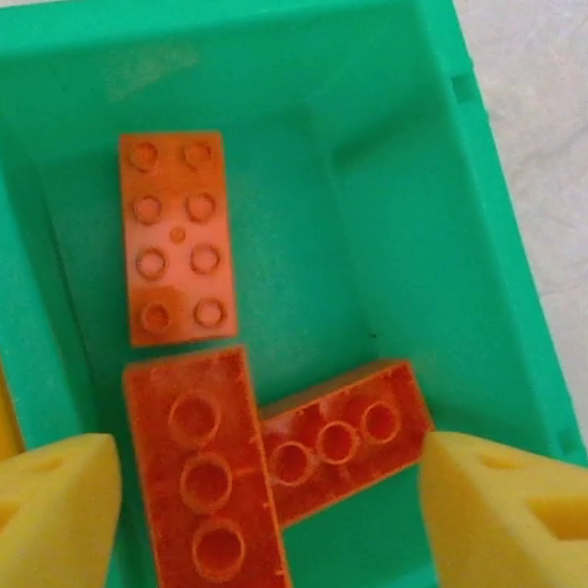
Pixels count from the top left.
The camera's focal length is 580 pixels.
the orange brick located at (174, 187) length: 6 centimeters
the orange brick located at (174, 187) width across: 3 centimeters
